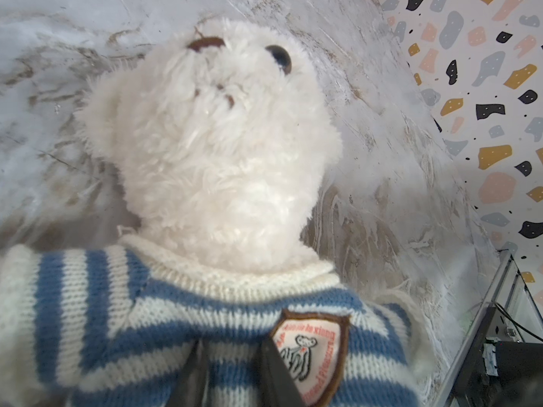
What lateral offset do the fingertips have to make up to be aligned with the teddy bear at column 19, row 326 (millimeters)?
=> It comes to 62 millimeters left.
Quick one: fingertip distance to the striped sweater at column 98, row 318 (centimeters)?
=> Looks like 4.7 centimeters.
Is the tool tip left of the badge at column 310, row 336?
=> Yes.
